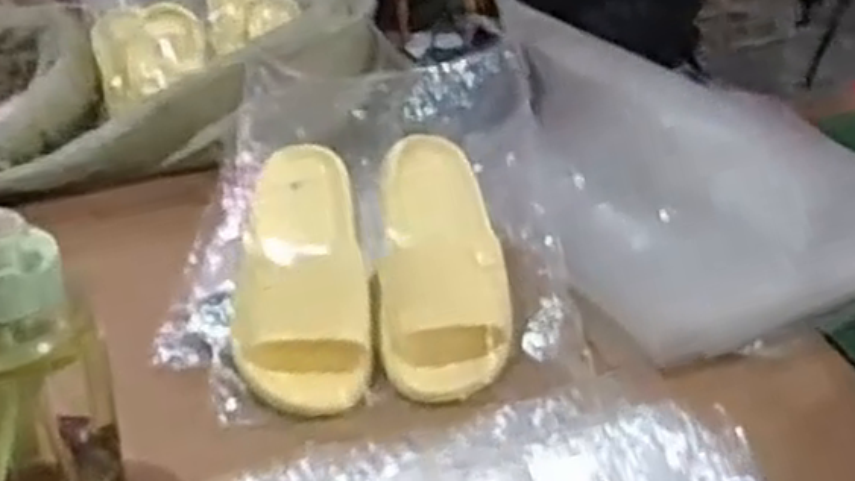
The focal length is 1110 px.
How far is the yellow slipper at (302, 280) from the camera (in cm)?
89.0
